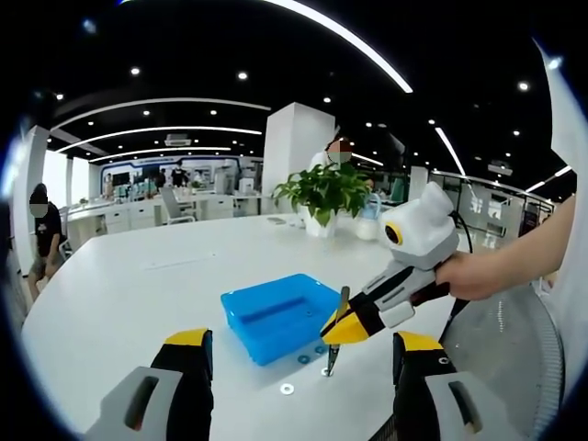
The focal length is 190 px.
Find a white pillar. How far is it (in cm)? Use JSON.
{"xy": [299, 130], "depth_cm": 280.8}
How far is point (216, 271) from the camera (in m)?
0.463
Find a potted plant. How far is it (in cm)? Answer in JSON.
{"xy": [332, 188], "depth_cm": 70.6}
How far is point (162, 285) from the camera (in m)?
0.355
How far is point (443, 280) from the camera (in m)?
0.158
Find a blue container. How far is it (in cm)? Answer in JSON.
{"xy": [278, 316], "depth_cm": 31.6}
